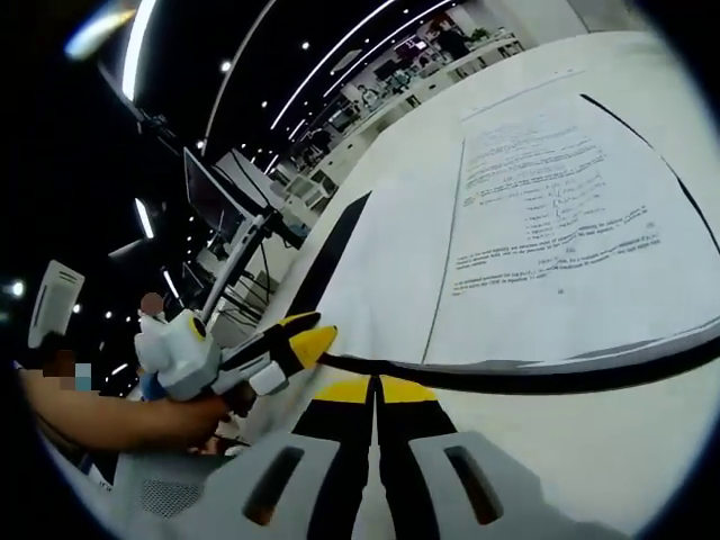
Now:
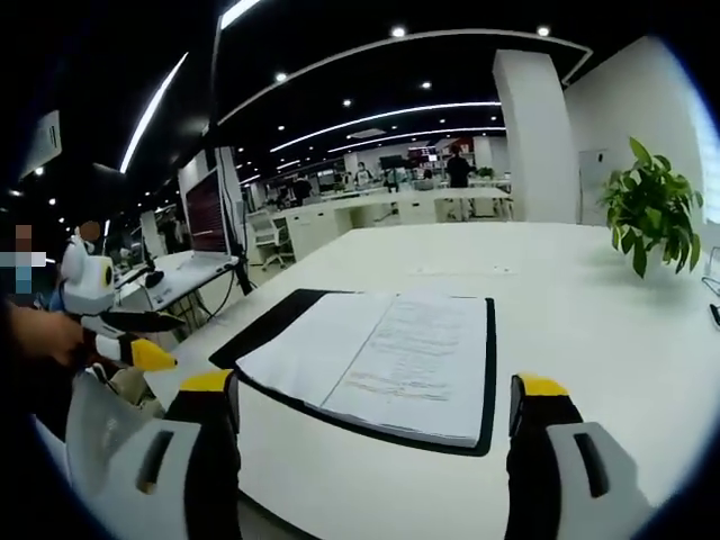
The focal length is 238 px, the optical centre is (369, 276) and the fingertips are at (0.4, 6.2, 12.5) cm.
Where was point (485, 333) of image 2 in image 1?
[618, 122]
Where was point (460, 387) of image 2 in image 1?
[660, 206]
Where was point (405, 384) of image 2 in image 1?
[569, 238]
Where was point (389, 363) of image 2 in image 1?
[516, 215]
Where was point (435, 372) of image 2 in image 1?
[603, 196]
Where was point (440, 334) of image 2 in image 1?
[560, 145]
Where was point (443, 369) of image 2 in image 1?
[611, 186]
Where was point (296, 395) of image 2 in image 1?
[376, 355]
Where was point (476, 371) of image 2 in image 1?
[659, 171]
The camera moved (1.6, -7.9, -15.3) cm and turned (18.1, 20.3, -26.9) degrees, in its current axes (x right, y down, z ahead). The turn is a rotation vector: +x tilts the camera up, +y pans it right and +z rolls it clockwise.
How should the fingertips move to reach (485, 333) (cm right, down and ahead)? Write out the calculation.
Same point in image 1: (618, 122)
Lens distortion: too large to triangulate
Depth ~ 32.8 cm
Right of the camera ~ 17.9 cm
Down from the camera ~ 8.9 cm
Offset = (right, down, depth) - fingertips = (17.9, 8.9, 32.8) - (0.4, 6.2, 12.5) = (17.5, 2.7, 20.3) cm
Between the fingers? no
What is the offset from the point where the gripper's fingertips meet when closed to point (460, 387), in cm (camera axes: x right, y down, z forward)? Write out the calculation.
Same point in image 1: (660, 206)
Lens distortion: too large to triangulate
Depth ~ 24.6 cm
Right of the camera ~ 10.9 cm
Down from the camera ~ 13.3 cm
Offset = (right, down, depth) - fingertips = (10.9, 13.3, 24.6) - (0.4, 6.2, 12.5) = (10.5, 7.1, 12.1) cm
Between the fingers? no
